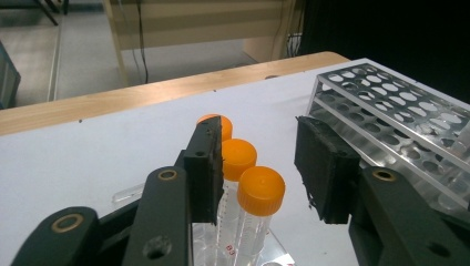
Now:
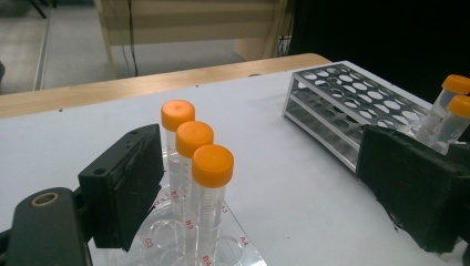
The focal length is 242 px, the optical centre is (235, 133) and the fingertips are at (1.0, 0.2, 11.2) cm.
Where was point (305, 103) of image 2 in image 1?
[330, 106]
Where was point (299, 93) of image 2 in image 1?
[323, 96]
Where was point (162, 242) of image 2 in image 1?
out of view
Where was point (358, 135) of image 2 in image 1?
[392, 140]
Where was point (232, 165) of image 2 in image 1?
[283, 191]
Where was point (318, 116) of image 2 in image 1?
[346, 120]
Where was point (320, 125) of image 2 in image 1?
[344, 128]
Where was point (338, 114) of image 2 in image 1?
[368, 117]
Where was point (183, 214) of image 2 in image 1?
[221, 237]
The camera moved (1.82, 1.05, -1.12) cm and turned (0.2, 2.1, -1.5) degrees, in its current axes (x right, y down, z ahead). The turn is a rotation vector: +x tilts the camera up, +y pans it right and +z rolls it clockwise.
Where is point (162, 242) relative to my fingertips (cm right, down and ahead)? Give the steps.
In image 1: out of view, so can't triangulate
Depth ≈ 13.7 cm
Right of the camera = (x - centre x) · depth / focal length = (162 - 235) · 13.7 / 242 = -4.1 cm
Down from the camera = (y - centre y) · depth / focal length = (242 - 133) · 13.7 / 242 = 6.2 cm
From the fingertips = (right, down, depth) - fingertips = (-4.1, 6.2, 13.7) - (1.0, 0.2, 11.2) = (-5.1, 6.0, 2.5) cm
If I closed now, would that point be between the fingertips? no
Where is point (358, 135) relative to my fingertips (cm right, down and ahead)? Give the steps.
In image 1: (392, 140)
Lens distortion: small
Corrected for the turn = (392, 140) rotated by (-0.2, -2.1, 1.5) degrees = (379, 145)
Shift in x = 379 - 358 = 21 px
Pixels from centre = 379 - 235 = 144 px
Depth = (focal length · move right - pixels from centre · move ahead) / shift = (242 · 1.82 - 144 · (-1.12)) / 21 = (440.44 - (-161.28)) / 21 = 601.72 / 21 = 28.7 cm
Right of the camera ≈ 14.8 cm
Down from the camera ≈ 0.3 cm
From the fingertips = (right, down, depth) - fingertips = (14.8, 0.3, 28.7) - (1.0, 0.2, 11.2) = (13.8, 0.1, 17.5) cm
If I closed now, would that point be between the fingertips? no
